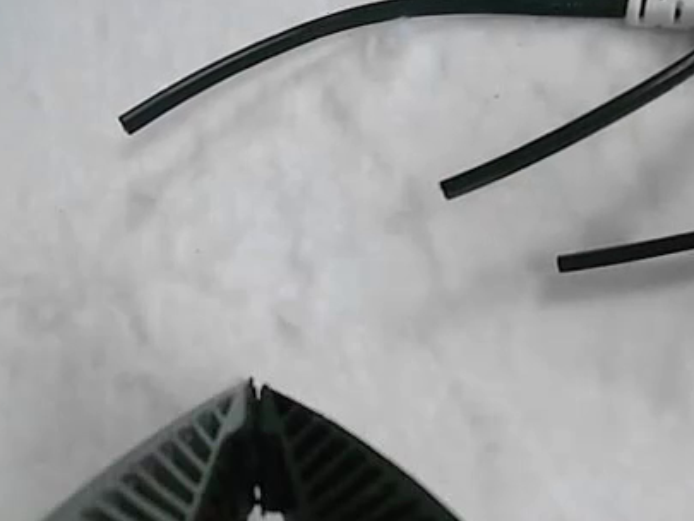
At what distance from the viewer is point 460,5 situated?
0.163 m

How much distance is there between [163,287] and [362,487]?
0.270ft

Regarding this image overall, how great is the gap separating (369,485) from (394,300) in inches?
2.25

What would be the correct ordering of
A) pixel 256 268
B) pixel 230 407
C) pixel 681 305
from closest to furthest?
1. pixel 230 407
2. pixel 681 305
3. pixel 256 268

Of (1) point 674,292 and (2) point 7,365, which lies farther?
(2) point 7,365

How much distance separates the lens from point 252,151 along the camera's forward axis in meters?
0.170

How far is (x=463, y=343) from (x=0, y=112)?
12.8cm

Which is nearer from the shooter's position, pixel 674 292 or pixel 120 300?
pixel 674 292

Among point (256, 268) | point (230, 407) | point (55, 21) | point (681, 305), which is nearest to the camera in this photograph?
point (230, 407)

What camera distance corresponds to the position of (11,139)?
0.617 ft

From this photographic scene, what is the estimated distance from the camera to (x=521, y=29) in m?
0.160

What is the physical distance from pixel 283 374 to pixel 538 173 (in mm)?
64

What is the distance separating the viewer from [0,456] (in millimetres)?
170

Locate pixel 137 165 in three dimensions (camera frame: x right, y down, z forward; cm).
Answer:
(-4.8, -2.2, 17.7)

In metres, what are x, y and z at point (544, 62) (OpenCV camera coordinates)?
(0.039, -0.039, 0.158)

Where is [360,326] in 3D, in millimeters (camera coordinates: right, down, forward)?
(3, 13, 155)

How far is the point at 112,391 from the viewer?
6.54 inches

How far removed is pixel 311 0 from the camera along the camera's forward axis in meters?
0.174

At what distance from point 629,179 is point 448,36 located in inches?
1.83

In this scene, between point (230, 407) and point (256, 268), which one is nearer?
point (230, 407)

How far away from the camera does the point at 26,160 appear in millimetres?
185

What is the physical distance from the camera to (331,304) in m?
0.158

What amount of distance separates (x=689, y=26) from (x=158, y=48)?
0.370 feet
